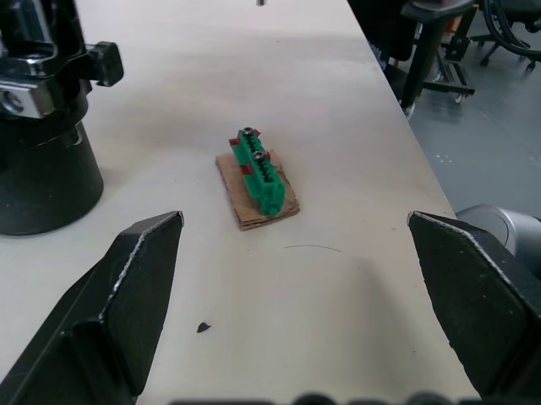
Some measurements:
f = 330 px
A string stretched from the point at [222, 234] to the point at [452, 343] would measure 85 mm.
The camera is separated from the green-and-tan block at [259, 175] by 138 mm.
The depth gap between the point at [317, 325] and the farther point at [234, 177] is 52 mm.
